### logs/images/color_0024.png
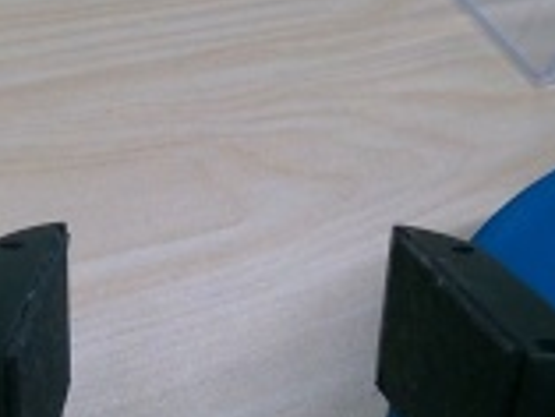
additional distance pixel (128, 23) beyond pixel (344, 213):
3.2 cm
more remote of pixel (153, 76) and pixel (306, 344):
pixel (153, 76)
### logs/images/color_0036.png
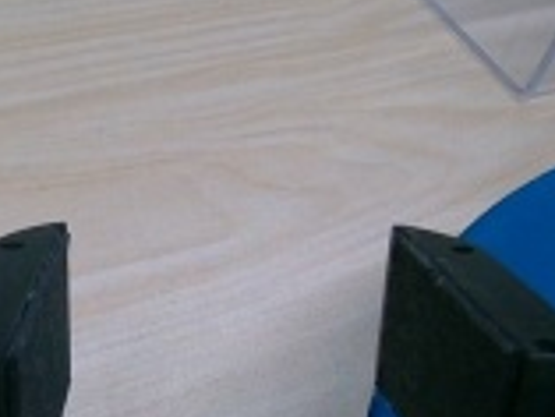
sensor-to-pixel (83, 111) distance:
20.7 cm
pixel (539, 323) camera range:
8.5 cm
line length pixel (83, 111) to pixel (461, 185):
10.4 cm
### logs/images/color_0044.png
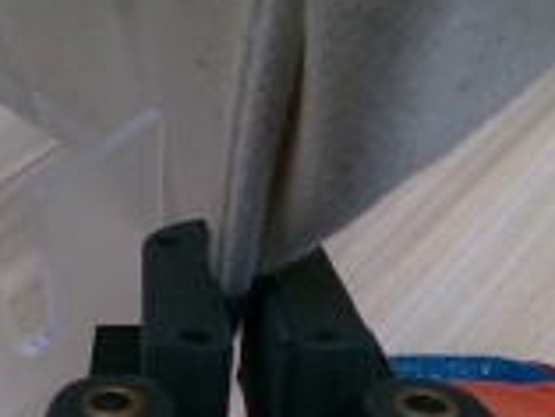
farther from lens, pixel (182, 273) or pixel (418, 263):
pixel (418, 263)
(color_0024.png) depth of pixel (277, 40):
23.3 cm
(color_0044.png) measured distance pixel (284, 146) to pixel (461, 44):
2.2 cm
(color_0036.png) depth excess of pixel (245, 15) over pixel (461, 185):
3.4 cm
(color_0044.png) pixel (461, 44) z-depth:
8.9 cm
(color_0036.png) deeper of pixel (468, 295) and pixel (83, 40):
pixel (83, 40)
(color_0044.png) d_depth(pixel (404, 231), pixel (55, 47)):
4.3 cm
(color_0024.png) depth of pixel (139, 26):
22.4 cm
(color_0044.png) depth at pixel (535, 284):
20.8 cm
